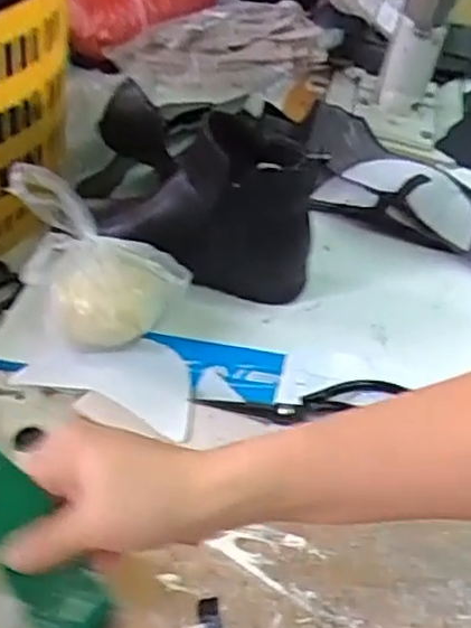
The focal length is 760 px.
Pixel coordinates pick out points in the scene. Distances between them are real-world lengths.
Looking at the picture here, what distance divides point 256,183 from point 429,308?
8.27 inches

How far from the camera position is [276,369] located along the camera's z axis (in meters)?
0.647

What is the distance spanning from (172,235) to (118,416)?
0.574 feet

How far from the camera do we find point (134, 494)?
12.75 inches

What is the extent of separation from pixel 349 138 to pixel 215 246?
0.888 feet

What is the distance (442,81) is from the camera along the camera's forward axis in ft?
3.542

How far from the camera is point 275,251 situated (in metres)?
0.674

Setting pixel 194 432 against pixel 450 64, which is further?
pixel 450 64

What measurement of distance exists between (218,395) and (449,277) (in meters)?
0.276

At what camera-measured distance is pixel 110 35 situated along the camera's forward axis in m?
1.131

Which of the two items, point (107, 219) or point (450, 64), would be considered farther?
point (450, 64)

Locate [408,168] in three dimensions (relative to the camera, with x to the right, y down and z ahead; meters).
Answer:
(0.179, -0.149, 0.787)

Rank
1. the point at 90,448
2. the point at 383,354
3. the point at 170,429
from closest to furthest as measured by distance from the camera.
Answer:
1. the point at 90,448
2. the point at 170,429
3. the point at 383,354

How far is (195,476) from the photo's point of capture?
326 mm

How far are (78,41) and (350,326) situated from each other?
691mm

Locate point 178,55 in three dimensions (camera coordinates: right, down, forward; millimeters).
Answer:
(-73, -336, 1036)

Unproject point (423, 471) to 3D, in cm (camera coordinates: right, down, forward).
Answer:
(8.3, 6.9, 32.5)

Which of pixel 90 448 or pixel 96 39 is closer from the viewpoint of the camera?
pixel 90 448

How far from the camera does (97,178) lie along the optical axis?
838 mm

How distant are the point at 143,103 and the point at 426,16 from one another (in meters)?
0.352

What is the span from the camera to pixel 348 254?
2.523 feet

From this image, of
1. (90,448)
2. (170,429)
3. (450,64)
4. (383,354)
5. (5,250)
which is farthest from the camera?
(450,64)

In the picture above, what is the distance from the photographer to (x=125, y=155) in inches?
32.15
